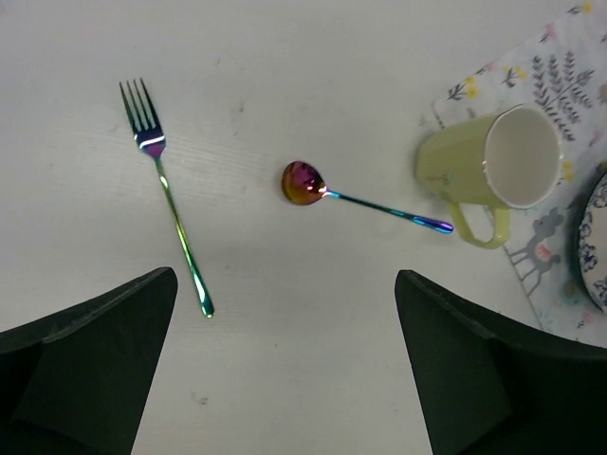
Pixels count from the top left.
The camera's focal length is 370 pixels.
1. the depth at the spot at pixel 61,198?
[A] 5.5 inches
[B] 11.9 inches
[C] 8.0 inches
B
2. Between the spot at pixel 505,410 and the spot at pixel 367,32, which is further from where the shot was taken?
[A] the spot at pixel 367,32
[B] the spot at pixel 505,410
A
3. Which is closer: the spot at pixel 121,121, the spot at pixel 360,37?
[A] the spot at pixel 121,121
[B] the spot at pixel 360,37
A
